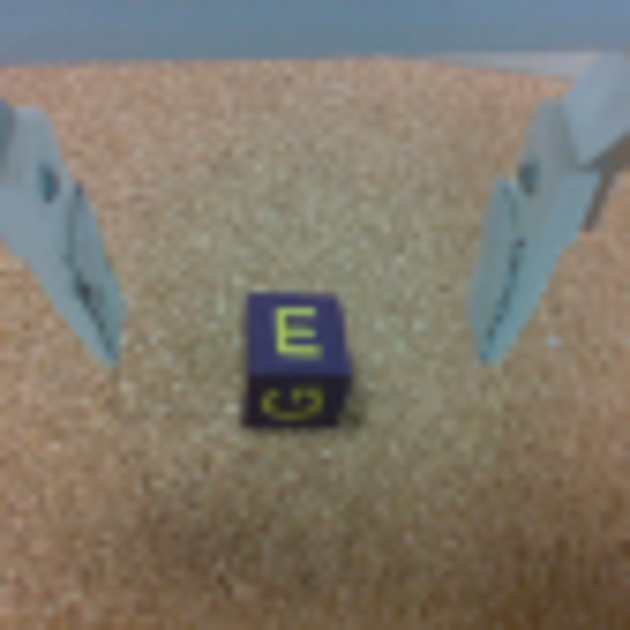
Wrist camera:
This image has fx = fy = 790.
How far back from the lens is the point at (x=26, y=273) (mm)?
318
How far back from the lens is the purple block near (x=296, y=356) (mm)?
266
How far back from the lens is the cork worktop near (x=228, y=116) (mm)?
406
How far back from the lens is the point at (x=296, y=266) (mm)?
344
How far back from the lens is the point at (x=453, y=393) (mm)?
312
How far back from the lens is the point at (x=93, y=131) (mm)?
381
